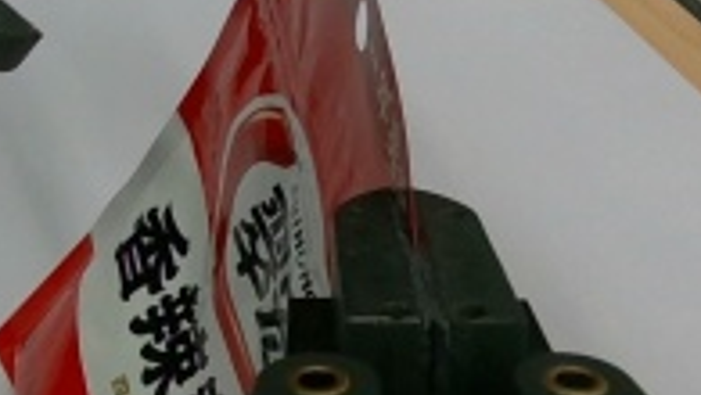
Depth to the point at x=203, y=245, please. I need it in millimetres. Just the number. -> 205
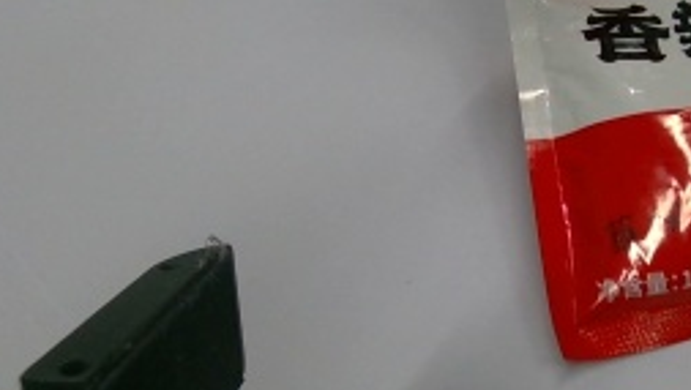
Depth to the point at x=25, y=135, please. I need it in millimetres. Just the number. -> 238
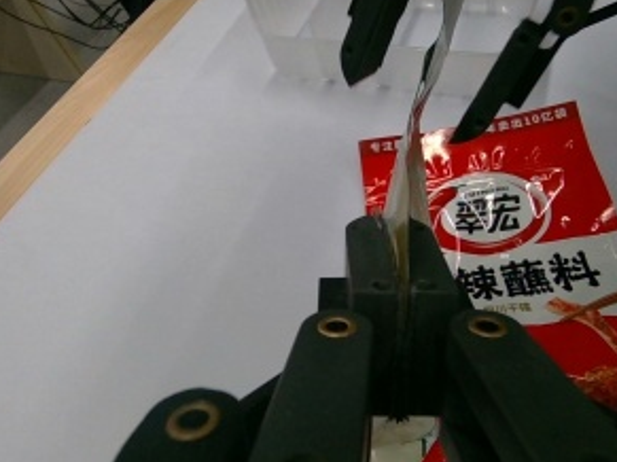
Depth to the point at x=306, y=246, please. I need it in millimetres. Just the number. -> 322
